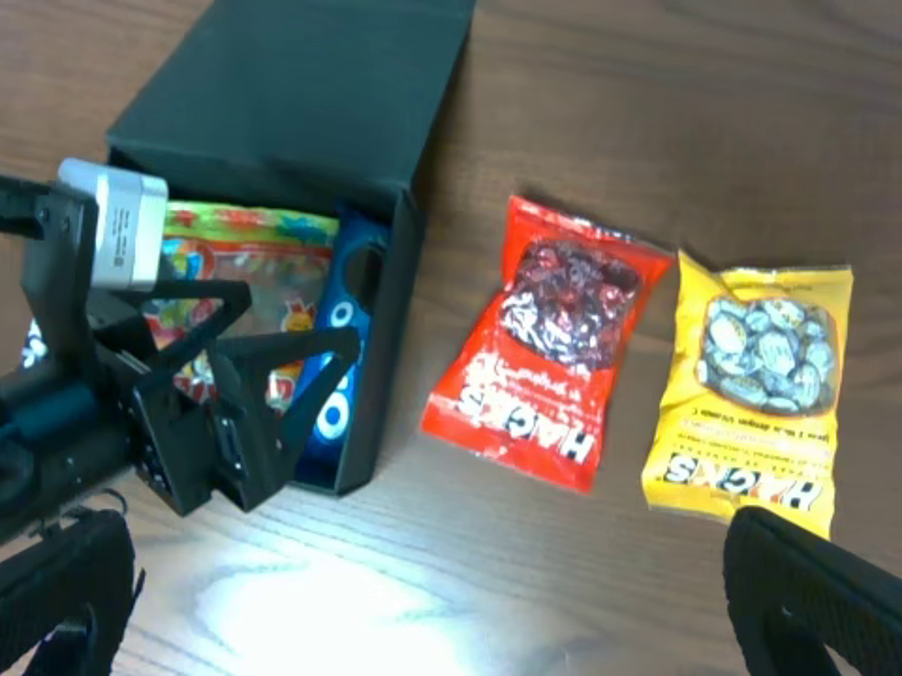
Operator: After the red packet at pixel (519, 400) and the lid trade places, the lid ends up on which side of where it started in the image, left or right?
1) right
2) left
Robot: 1) right
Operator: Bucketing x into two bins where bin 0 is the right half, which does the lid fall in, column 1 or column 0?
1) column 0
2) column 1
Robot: 2) column 1
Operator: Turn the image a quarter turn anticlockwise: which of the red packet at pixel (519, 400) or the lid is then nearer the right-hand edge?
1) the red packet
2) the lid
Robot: 1) the red packet
